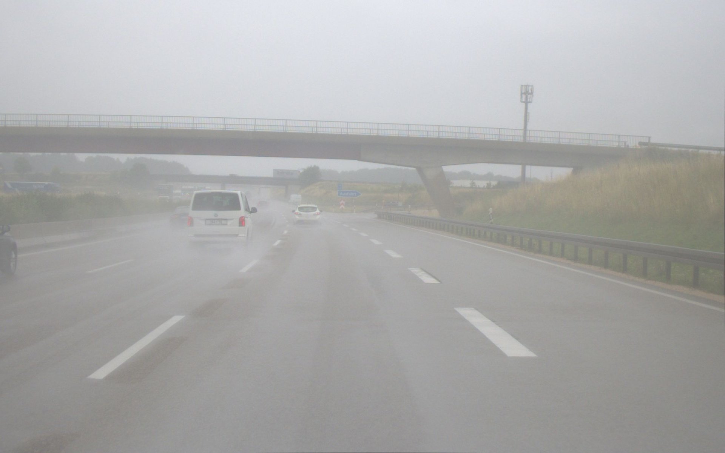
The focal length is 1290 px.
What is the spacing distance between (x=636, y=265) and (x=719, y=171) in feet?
58.0

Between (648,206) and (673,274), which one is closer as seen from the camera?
(673,274)

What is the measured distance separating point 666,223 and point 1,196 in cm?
2226

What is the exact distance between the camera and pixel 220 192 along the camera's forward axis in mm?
38856

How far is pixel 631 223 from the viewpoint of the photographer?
49496mm

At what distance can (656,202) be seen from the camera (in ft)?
161

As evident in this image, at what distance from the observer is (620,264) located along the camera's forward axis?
3437cm

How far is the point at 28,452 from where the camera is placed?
7948 millimetres

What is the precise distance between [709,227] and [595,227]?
1466 cm

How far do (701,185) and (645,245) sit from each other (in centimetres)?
482

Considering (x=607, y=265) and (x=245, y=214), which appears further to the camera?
(x=245, y=214)

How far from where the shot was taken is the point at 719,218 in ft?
127

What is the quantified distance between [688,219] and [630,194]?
45.3 ft

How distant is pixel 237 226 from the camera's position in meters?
38.8

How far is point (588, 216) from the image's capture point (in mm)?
58505

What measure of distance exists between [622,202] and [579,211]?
270 inches

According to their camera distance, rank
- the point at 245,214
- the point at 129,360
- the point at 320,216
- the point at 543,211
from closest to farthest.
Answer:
the point at 129,360 < the point at 245,214 < the point at 543,211 < the point at 320,216

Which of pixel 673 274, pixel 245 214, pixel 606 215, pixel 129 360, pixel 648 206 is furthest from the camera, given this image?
pixel 606 215

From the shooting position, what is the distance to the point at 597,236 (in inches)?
2046

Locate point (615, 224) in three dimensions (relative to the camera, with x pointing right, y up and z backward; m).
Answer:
(10.19, -0.09, -51.59)

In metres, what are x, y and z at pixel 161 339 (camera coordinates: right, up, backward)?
(-2.24, -1.31, -14.52)

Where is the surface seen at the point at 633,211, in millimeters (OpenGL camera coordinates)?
(10564, 411, -49978)

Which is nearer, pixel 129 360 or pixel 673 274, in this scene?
pixel 129 360
